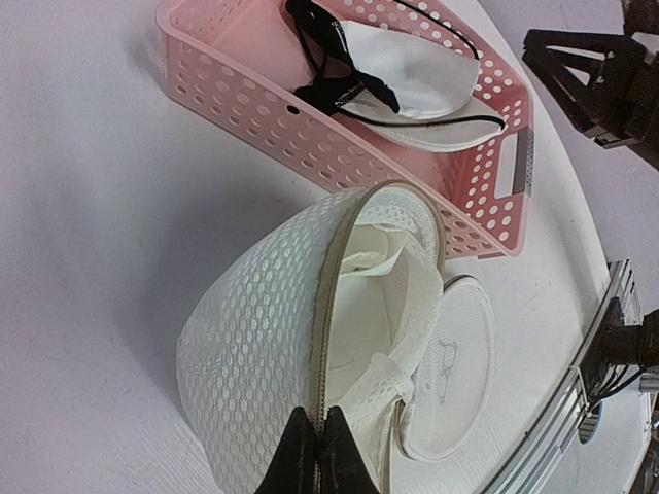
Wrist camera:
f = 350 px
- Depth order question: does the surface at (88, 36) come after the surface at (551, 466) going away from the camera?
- No
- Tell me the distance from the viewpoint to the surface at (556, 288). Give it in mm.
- Roughly 393 millimeters from the viewpoint.
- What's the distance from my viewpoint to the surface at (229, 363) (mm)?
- Looks like 113 millimeters.
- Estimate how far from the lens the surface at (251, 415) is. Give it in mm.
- Depth: 103 millimeters.
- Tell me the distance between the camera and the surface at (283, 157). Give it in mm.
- The surface at (283, 157) sits about 248 millimeters away.
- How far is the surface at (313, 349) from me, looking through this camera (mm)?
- That's 85 millimeters.
